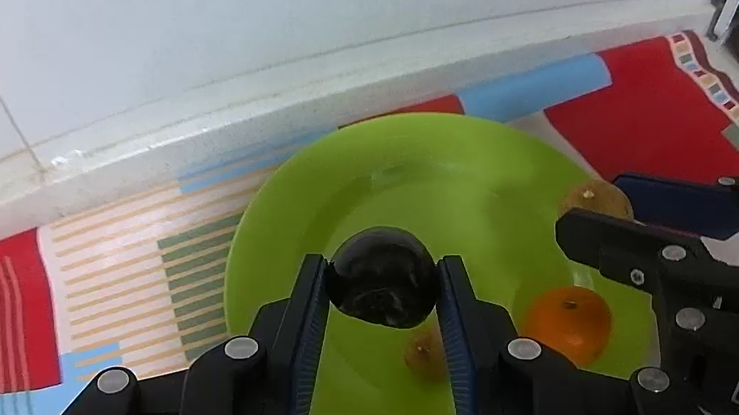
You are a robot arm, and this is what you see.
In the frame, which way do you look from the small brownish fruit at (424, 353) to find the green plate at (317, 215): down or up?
Up

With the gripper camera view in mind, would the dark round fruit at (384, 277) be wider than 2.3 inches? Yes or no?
No

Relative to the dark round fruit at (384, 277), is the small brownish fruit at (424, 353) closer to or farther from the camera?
Farther

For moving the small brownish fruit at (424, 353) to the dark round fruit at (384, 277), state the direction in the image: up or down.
Up

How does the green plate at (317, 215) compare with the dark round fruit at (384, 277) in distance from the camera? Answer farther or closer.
Farther

